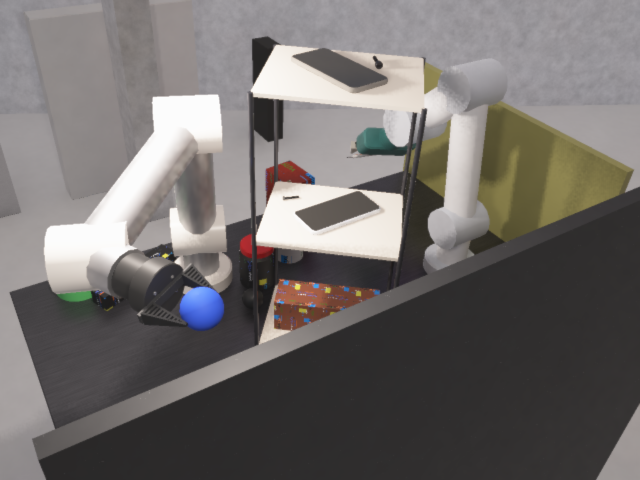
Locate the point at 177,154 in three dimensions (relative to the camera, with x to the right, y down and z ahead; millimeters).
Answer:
(-221, -133, 940)

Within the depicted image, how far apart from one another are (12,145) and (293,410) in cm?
331.5

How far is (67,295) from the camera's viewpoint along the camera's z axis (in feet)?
3.976

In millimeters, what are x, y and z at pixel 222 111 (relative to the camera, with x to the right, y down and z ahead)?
(-612, -807, 3802)

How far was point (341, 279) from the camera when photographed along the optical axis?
4.309 ft

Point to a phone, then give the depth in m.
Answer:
[339,70], 0.877 m

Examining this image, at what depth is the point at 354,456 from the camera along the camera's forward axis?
0.683 metres

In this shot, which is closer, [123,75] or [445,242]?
[445,242]

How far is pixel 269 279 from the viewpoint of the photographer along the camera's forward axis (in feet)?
4.131

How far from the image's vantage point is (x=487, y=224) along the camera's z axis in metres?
1.271

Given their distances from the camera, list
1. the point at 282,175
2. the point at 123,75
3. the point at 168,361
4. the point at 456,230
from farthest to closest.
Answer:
the point at 123,75 > the point at 282,175 > the point at 456,230 > the point at 168,361

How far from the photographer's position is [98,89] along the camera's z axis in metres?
2.722

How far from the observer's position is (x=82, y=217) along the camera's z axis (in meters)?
2.836

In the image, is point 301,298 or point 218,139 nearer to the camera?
point 218,139

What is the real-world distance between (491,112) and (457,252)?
337mm

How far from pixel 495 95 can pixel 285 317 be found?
571mm

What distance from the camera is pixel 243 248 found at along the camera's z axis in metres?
1.219

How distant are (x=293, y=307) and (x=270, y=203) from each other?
0.207 metres
